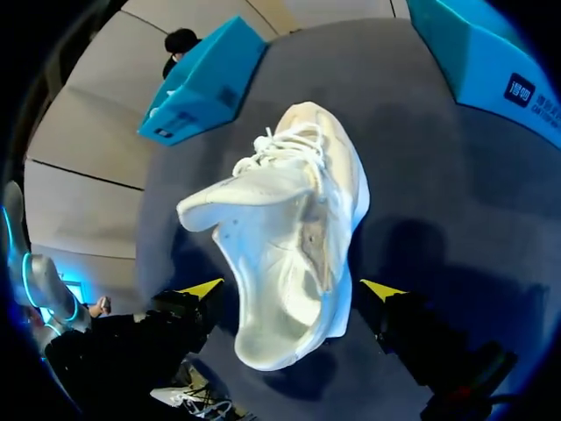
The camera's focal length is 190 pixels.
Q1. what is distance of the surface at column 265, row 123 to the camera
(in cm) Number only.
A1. 29.6

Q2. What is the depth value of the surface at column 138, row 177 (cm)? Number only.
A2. 108.4

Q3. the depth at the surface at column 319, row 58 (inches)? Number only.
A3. 10.4

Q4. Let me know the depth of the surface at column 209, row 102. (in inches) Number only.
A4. 11.0

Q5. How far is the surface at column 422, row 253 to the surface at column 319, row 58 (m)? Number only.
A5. 0.379

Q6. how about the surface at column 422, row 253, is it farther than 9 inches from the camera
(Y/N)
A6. N.

